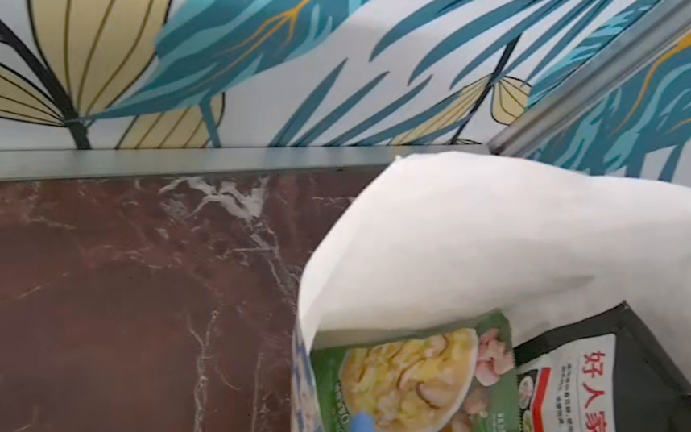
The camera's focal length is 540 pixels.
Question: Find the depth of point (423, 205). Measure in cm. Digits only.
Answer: 26.8

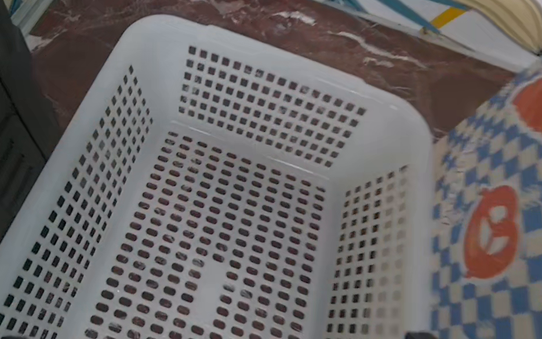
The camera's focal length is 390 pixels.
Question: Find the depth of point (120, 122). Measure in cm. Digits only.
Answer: 31.5

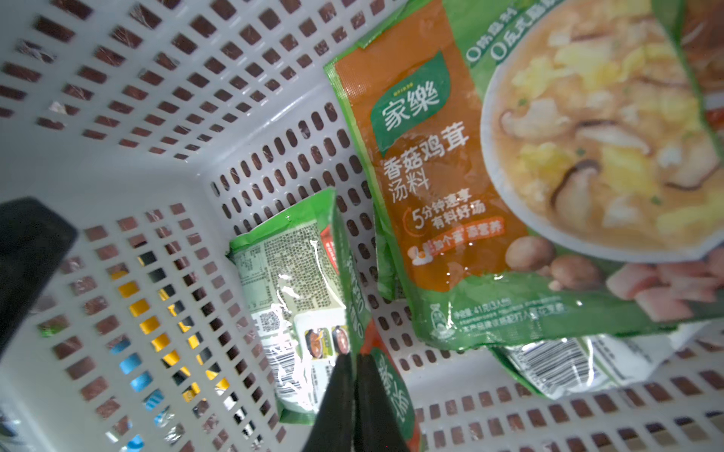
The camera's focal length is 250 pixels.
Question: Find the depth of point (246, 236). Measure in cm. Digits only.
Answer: 16.9

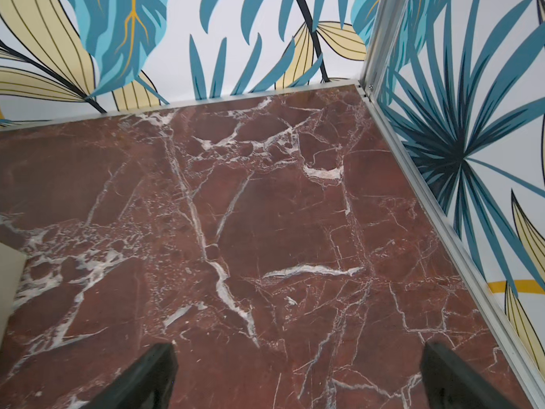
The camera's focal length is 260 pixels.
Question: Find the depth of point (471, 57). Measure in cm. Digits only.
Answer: 32.8

